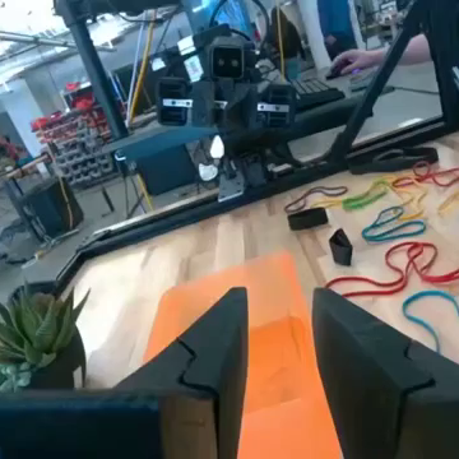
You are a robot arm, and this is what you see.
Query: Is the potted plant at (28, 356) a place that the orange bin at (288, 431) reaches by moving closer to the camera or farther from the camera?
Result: Farther.
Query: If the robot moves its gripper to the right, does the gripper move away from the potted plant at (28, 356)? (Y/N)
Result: Y.
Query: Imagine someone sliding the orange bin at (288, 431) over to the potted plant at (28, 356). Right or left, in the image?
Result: Left.
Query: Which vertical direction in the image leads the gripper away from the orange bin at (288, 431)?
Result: Up.
